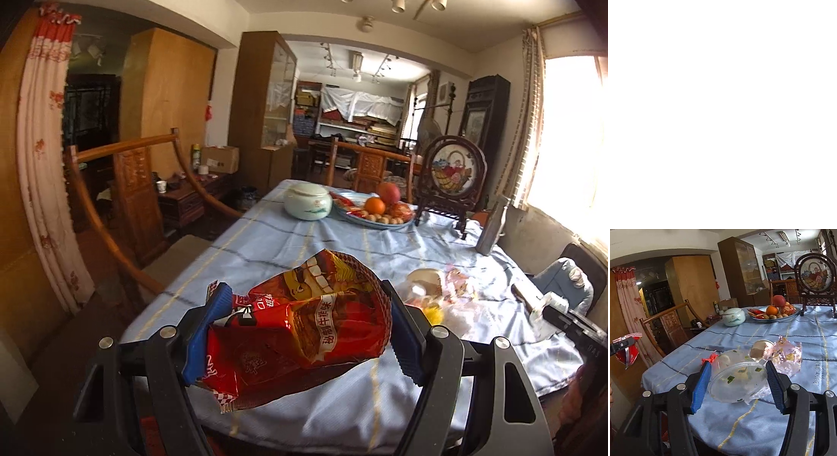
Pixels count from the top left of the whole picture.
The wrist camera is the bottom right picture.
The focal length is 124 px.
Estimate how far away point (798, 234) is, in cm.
272.2
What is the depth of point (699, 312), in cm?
233.5
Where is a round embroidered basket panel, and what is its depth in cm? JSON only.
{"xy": [815, 276], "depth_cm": 53.8}
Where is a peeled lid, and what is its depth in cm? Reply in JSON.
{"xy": [761, 349], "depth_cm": 34.8}
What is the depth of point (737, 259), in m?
2.278
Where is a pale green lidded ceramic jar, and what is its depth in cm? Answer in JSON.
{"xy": [733, 317], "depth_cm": 68.8}
